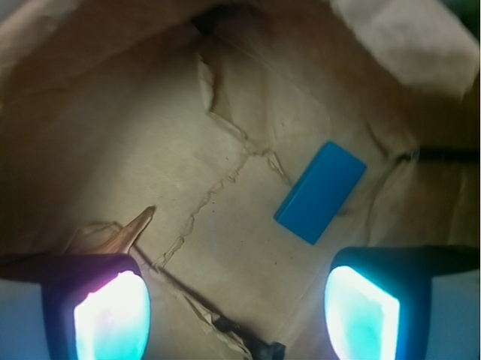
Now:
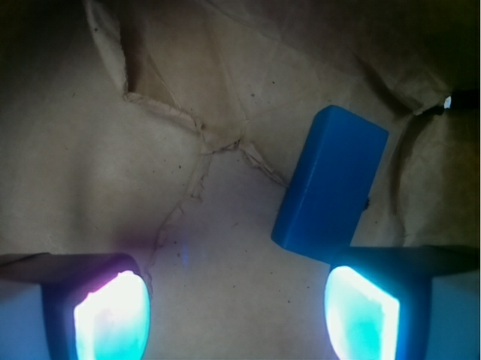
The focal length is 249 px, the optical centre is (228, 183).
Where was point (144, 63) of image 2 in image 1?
[221, 95]
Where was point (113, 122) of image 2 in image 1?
[195, 124]
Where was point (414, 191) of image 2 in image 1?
[382, 212]
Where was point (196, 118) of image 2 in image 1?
[243, 132]
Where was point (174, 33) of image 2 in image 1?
[242, 80]
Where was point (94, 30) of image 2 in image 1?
[201, 77]
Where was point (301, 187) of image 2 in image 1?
[298, 187]
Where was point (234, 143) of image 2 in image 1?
[262, 151]
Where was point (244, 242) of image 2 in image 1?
[255, 215]
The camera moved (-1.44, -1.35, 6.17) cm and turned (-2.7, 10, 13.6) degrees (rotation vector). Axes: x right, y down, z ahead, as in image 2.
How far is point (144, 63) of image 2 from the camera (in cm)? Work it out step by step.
In image 1: (221, 95)
Lens distortion: small
With the camera's turn undone = (221, 95) rotated by (2.7, -10, -13.6) degrees = (154, 89)
Disparity in y = 89 - 63 = 26 px
Pixels from centre = 89 - 183 = -94 px
Depth = (focal length · move down - pixels from centre · move ahead) / disparity = (249 · (-1.35) - (-94) · 6.17) / 26 = (-336.15 - (-579.98)) / 26 = 243.83 / 26 = 9.4 cm
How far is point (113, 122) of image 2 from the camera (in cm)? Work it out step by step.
In image 1: (195, 124)
Lens distortion: small
With the camera's turn undone = (195, 124) rotated by (2.7, -10, -13.6) degrees = (134, 124)
Disparity in x = 134 - 113 = 21 px
Pixels from centre = 134 - 228 = -94 px
Depth = (focal length · move right - pixels from centre · move ahead) / disparity = (249 · (-1.44) - (-94) · 6.17) / 21 = (-358.56 - (-579.98)) / 21 = 221.42 / 21 = 10.5 cm
